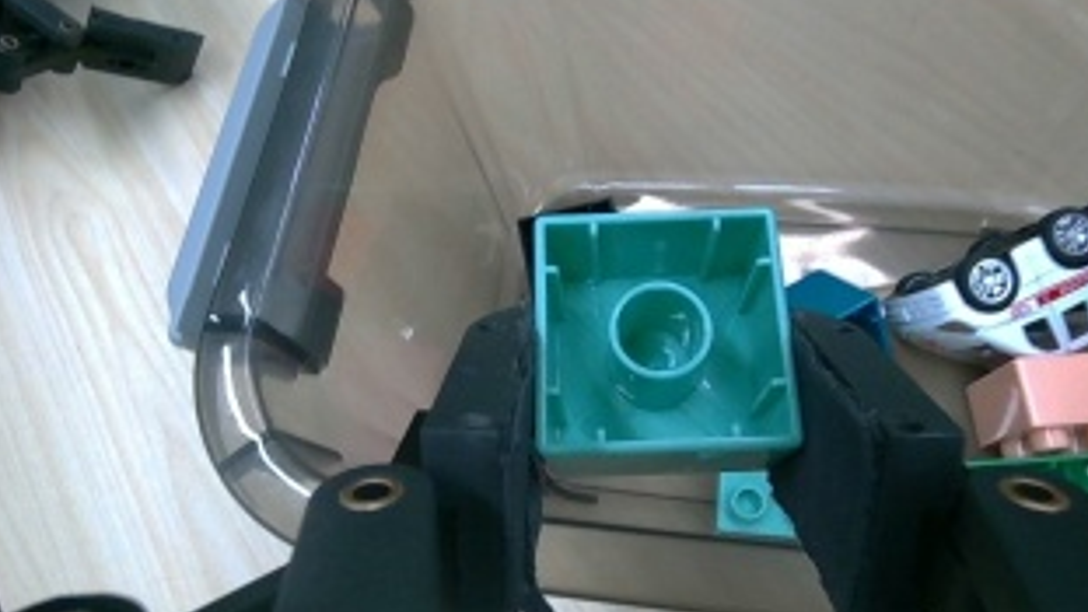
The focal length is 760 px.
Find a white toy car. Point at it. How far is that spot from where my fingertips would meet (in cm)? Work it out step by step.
Where the fingertips would meet: at (653, 362), depth ≈ 11.2 cm
White toy car: at (1030, 295), depth ≈ 20.6 cm
Forward = object depth − fingertip depth = 20.6 − 11.2 = 9.4 cm
Right of the fingertips ≈ 11.0 cm
Down from the fingertips ≈ -1.3 cm
Distance = √(forward² + right² + down²) = √(9.4² + 11.0² + (-1.3)²) = 14.5 cm
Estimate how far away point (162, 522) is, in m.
0.25
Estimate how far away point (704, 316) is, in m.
0.09
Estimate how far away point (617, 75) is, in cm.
27.9
